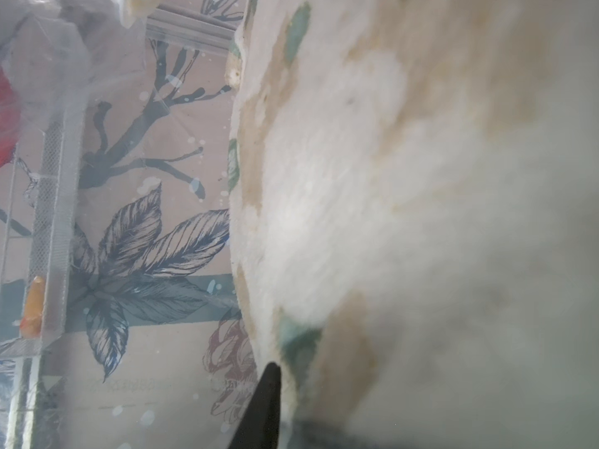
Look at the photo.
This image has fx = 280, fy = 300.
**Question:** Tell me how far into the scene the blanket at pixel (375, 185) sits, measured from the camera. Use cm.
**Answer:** About 6 cm from the camera.

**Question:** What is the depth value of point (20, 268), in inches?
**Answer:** Around 18 in.

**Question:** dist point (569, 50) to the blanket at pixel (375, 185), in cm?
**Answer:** roughly 3 cm

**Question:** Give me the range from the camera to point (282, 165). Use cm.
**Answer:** Depth: 10 cm.

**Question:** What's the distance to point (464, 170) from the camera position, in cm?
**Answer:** The depth is 4 cm.

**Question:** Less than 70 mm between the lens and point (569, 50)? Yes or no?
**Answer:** Yes

